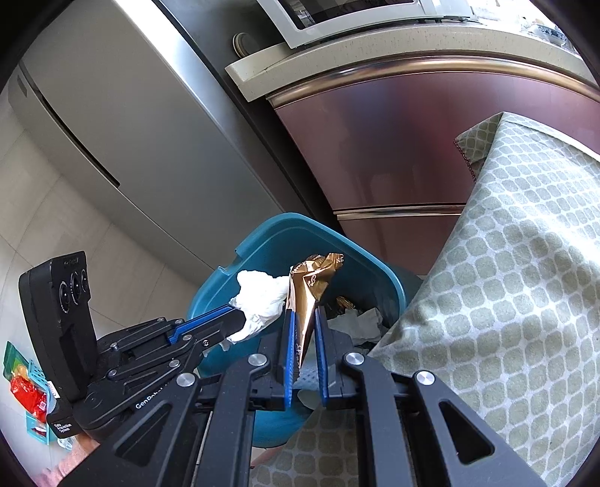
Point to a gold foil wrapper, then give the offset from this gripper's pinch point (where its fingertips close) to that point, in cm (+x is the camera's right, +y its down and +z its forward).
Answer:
(311, 288), offset (0.5, -1.9, 0.6)

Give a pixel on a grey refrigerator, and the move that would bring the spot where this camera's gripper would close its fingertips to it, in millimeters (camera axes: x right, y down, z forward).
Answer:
(131, 131), offset (-362, -309, 202)

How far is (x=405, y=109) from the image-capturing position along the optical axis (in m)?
0.290

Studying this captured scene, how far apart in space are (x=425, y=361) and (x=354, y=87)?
376 millimetres

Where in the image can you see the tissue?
(262, 295)

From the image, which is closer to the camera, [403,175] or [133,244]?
[403,175]

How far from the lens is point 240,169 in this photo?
397 millimetres

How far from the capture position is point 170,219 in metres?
0.631

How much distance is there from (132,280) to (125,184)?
0.633 m

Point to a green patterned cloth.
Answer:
(506,281)

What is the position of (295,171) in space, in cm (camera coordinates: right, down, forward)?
(-1.3, -20.2, 50.5)

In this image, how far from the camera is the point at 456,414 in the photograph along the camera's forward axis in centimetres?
4.8

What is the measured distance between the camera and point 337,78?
0.277 metres

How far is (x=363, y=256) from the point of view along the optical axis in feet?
0.603

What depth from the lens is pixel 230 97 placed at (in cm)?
32.9

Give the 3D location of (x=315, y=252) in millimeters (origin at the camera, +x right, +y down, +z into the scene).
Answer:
(16, -8, 267)

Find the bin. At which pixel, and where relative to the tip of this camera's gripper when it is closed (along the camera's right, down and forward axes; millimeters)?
[375, 270], offset (59, -28, 51)

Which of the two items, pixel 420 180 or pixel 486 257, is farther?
pixel 420 180

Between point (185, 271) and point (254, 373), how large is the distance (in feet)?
3.779

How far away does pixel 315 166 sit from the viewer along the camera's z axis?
46.6cm

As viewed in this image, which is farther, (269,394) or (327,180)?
(327,180)

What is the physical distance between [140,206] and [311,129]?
0.595m
